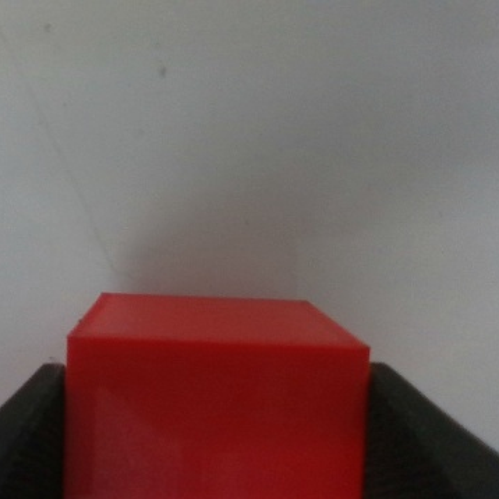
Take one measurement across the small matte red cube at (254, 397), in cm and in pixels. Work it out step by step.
Actual size ≈ 5.2 cm
Opposite edges: (66, 397), (365, 397)
Size in pixels = 365 - 66 = 299 px
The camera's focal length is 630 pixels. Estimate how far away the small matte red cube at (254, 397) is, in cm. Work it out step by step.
Distance from the camera = focal length × actual size / size in pixels = 630 × 5.2 / 299 = 11.0 cm
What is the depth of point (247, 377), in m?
0.11
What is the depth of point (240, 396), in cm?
11.0
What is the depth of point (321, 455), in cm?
11.1
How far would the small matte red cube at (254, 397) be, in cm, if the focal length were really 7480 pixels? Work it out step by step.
Distance from the camera = focal length × actual size / size in pixels = 7480 × 5.2 / 299 = 130.1 cm
